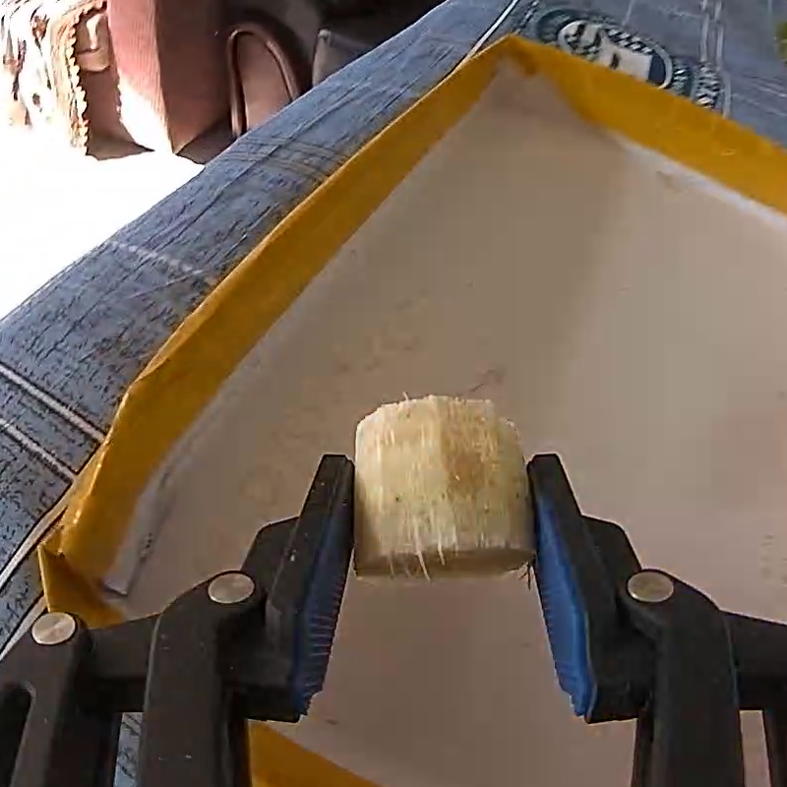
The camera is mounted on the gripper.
How wide must the gripper open to fit around the pale cut chunk near [441, 466]? Measure in centimeters.
3.1 centimetres
Compare the yellow-rimmed white tray near [681, 311] with the pale cut chunk near [441, 466]: which one is closer to the camera?
the pale cut chunk
distance the yellow-rimmed white tray near [681, 311] and the pale cut chunk near [441, 466]
Measure in centimeters.
17.0 centimetres
